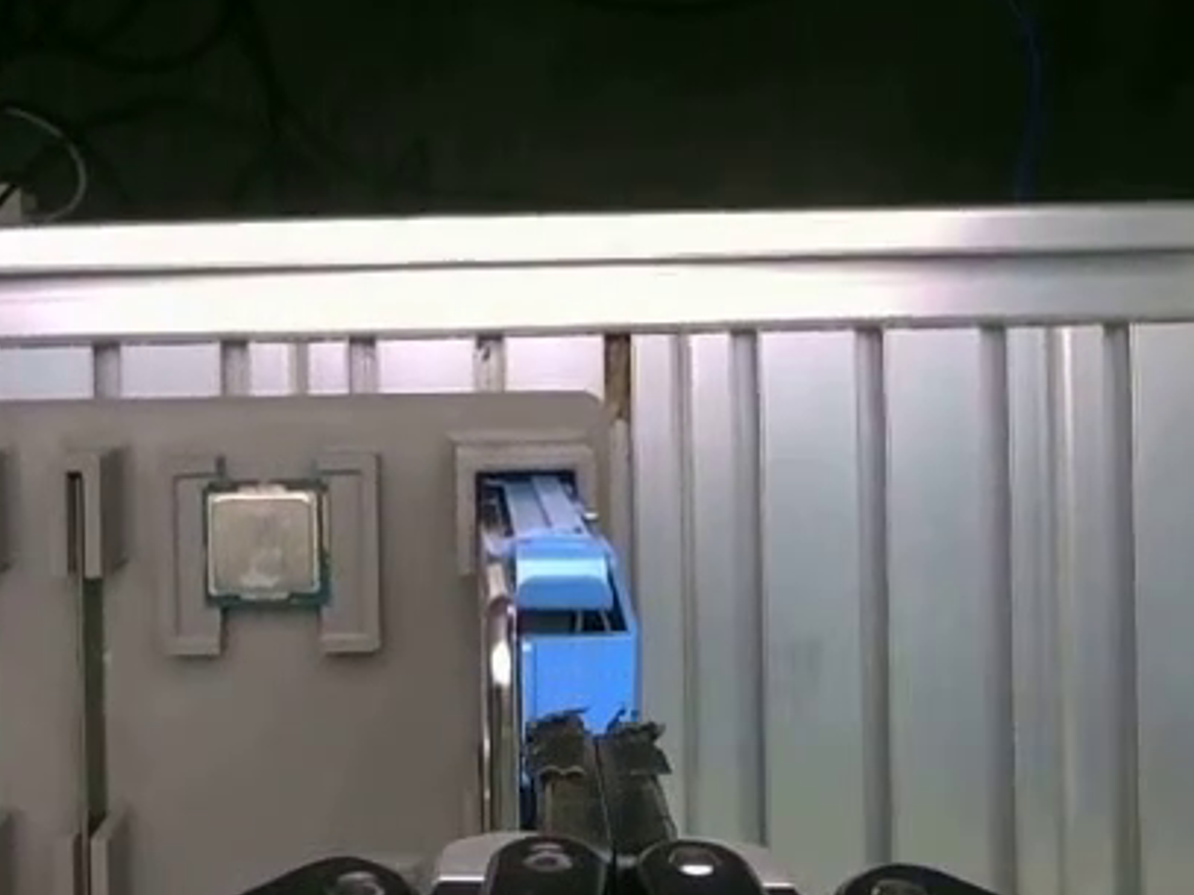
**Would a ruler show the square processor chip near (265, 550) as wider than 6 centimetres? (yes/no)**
no

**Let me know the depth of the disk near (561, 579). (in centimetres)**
I'd estimate 20.1 centimetres.

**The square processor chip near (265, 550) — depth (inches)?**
Somewhere near 13.4 inches.

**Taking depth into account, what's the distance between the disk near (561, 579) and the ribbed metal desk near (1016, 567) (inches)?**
Just about 9.0 inches.

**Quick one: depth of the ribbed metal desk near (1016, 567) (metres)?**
It's 0.365 metres away.

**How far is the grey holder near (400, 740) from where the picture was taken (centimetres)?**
The grey holder near (400, 740) sits about 35.3 centimetres away.

